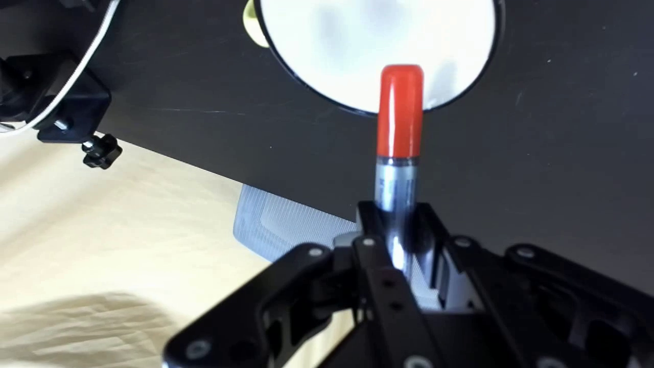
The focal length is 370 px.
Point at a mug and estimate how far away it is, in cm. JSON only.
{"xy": [327, 40], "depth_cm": 16.2}
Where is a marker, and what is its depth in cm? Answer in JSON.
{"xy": [400, 113], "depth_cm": 14.9}
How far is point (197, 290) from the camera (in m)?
0.73
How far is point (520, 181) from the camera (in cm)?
34.7
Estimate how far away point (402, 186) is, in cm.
15.5
